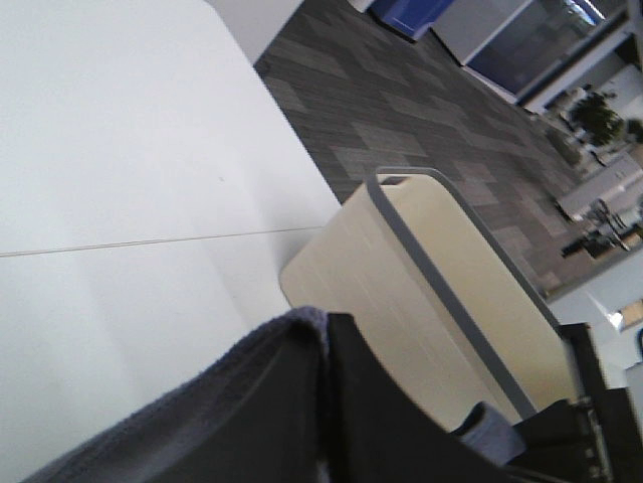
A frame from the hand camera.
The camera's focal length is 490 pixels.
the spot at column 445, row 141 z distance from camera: 4.77m
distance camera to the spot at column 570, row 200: 6.48m
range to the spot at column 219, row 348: 0.54m
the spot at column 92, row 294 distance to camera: 0.49m
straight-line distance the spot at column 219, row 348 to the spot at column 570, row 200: 6.83m
